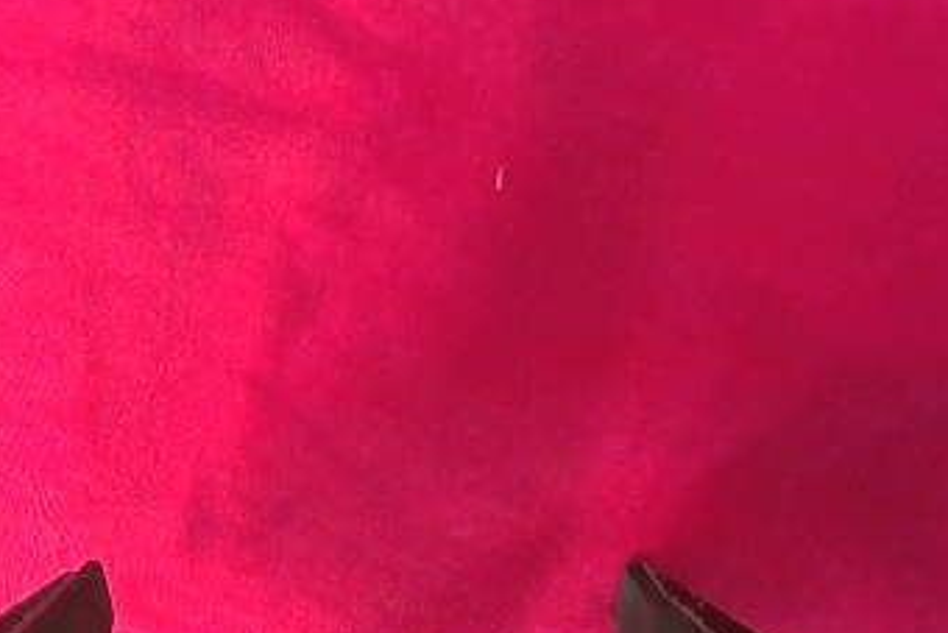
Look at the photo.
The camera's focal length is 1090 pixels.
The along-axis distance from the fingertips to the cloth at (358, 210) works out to 1.4 inches.
